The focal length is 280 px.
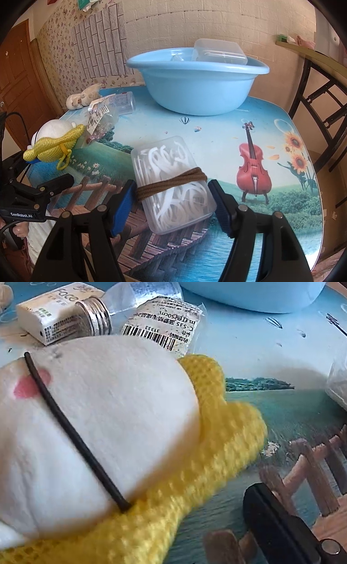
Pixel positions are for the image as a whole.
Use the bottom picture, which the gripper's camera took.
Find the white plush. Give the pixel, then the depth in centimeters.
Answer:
(81, 431), 7.0 centimeters

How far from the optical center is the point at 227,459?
0.277ft

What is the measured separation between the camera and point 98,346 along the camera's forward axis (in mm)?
83

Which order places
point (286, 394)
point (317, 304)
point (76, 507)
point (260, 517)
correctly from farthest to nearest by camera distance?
point (317, 304), point (286, 394), point (260, 517), point (76, 507)

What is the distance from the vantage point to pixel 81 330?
180mm

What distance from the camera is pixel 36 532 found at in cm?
6.6

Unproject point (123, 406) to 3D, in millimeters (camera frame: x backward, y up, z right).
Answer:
(-75, 5, -14)

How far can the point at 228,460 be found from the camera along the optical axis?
8.5 cm

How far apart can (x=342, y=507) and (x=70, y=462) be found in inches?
5.34

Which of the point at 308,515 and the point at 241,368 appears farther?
the point at 241,368

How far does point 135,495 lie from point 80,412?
0.088 ft

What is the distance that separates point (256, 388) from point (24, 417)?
14.2cm

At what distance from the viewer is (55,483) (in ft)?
0.214

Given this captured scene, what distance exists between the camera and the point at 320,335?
24.1cm

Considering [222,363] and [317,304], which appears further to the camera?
[317,304]

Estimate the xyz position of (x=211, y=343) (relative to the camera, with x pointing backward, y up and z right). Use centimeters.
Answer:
(-19.8, 5.7, 2.9)

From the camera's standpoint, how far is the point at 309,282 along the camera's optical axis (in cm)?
21.1

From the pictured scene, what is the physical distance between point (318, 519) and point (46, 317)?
202 millimetres
